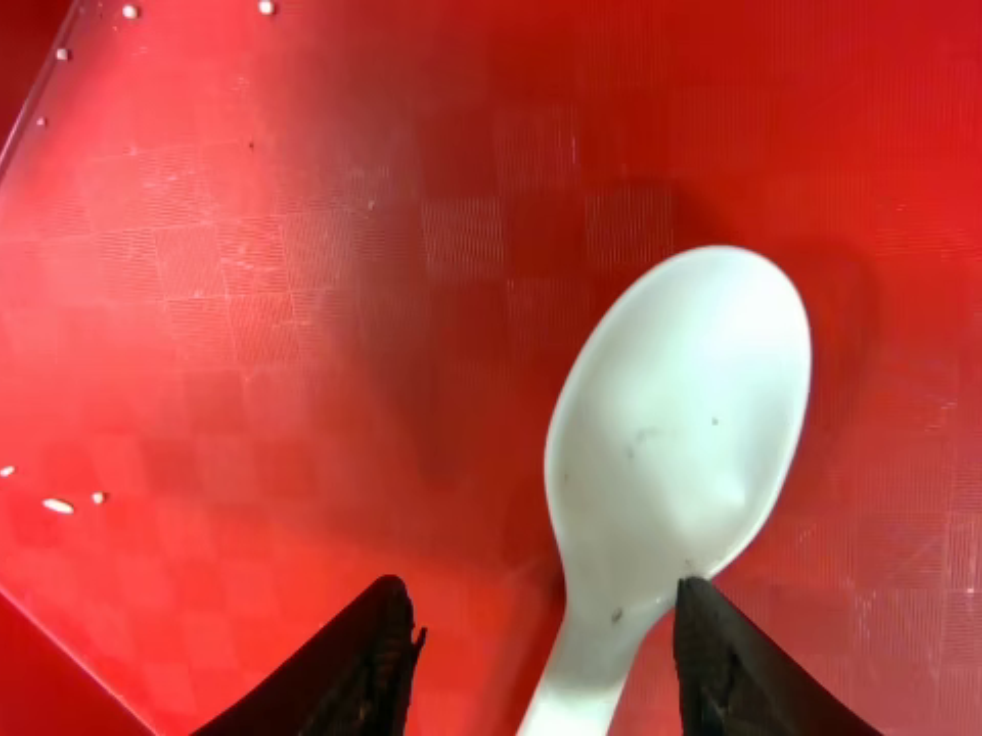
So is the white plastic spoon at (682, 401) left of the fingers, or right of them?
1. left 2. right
2.
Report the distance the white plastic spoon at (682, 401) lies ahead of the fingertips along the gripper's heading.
0.012m.
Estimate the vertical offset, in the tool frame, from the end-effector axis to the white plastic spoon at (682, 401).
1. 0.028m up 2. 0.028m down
1.
